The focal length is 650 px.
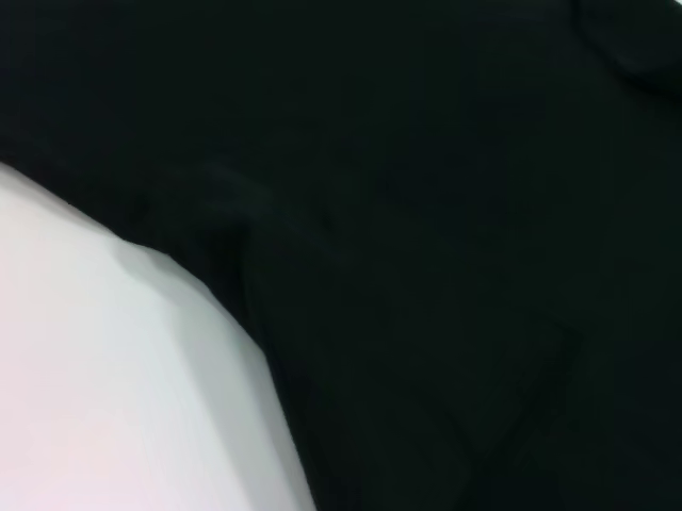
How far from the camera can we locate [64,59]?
0.364 metres

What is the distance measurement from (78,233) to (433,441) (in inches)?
6.35

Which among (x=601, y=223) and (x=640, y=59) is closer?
(x=601, y=223)

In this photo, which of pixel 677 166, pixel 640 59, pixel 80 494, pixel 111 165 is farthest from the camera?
pixel 640 59

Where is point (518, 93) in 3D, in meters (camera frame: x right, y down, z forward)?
(0.113, -0.102, 0.400)

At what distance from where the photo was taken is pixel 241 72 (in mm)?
335

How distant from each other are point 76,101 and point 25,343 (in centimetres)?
15.9

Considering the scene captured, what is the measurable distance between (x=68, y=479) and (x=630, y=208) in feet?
0.939

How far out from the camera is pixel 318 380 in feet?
0.728

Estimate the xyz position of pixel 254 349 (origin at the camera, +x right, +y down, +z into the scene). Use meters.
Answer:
(-0.029, 0.033, 0.233)

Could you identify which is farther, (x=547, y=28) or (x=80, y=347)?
(x=547, y=28)

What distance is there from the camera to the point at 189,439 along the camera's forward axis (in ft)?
0.673

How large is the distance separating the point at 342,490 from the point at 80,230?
0.150 meters

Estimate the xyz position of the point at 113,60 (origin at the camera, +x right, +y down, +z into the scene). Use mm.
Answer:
(-124, -112, 369)

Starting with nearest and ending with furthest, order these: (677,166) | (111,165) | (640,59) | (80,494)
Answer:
1. (80,494)
2. (111,165)
3. (677,166)
4. (640,59)

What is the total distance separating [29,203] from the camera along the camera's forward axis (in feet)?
0.901

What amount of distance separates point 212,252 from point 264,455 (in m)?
0.081

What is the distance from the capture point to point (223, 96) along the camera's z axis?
1.060 feet

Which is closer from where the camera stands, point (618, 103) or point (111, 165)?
point (111, 165)

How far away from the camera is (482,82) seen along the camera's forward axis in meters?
0.404

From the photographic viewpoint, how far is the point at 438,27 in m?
0.449

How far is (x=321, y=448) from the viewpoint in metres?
0.207
